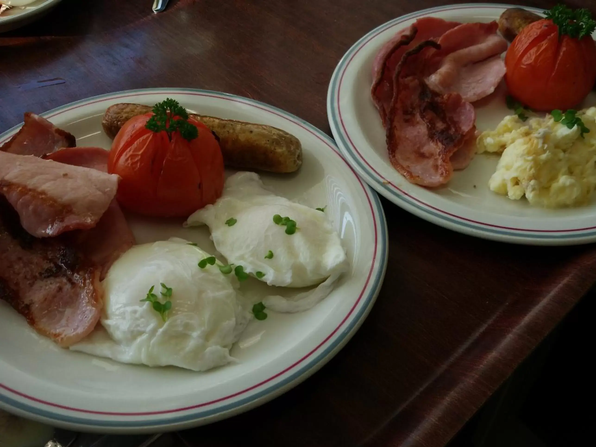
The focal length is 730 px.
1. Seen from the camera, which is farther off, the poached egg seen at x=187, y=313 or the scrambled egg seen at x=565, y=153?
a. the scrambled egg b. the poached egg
a.
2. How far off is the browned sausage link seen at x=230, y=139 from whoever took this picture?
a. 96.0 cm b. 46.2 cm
b.
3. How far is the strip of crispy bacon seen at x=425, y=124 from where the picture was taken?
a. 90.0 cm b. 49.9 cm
b.
